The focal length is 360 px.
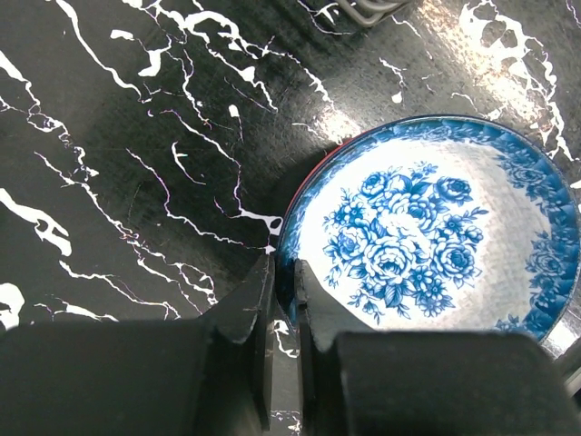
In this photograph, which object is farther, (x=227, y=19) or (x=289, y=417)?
(x=289, y=417)

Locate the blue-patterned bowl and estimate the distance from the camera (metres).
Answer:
(426,232), 0.179 metres

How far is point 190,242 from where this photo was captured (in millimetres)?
202

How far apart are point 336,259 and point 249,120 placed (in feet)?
0.29

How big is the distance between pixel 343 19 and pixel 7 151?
193 millimetres

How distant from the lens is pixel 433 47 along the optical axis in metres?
0.19

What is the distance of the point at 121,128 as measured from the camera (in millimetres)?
189

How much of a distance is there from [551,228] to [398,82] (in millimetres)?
105

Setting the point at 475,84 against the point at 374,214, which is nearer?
the point at 374,214

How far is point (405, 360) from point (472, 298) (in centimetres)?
16.4

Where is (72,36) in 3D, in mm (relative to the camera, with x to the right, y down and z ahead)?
(-113, -95, 180)

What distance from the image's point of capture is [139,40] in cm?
18.2

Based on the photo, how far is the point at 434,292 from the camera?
18.1cm

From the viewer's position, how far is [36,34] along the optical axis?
7.05 inches

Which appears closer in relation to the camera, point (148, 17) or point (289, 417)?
point (148, 17)

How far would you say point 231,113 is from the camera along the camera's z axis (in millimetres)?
192

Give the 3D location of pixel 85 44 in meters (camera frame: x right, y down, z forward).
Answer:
(-0.107, -0.092, 0.181)

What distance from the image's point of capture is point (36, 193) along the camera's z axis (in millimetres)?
192
